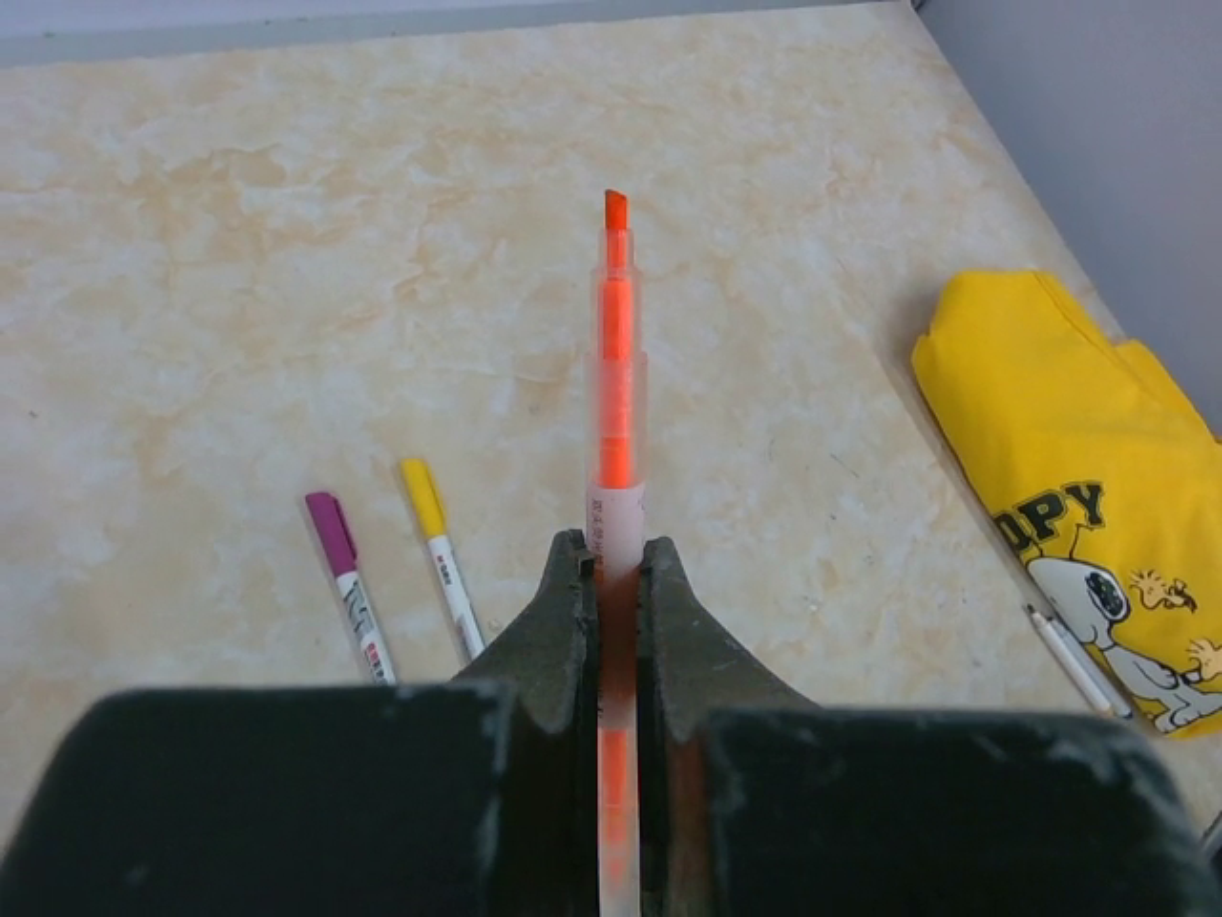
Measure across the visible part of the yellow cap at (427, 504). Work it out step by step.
Actual size ≈ 4.1 cm
Endpoints: (411, 460), (438, 535)
Size in pixels = √((438 − 411)² + (535 − 460)²) = 80 px
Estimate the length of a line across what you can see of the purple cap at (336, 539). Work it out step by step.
Actual size ≈ 4.0 cm
Endpoints: (319, 492), (348, 571)
Size in pixels = √((348 − 319)² + (571 − 492)²) = 84 px
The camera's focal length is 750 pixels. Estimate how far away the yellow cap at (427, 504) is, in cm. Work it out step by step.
Depth = focal length × actual size / size in pixels = 750 × 4.1 / 80 = 38.4 cm
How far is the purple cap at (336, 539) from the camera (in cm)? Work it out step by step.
Depth = focal length × actual size / size in pixels = 750 × 4.0 / 84 = 35.7 cm
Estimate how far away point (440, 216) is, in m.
0.441
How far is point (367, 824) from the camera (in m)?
0.031
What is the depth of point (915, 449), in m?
0.520
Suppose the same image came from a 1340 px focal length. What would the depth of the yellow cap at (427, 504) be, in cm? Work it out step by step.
Depth = focal length × actual size / size in pixels = 1340 × 4.1 / 80 = 68.7 cm
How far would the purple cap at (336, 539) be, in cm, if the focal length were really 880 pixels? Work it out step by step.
Depth = focal length × actual size / size in pixels = 880 × 4.0 / 84 = 41.9 cm
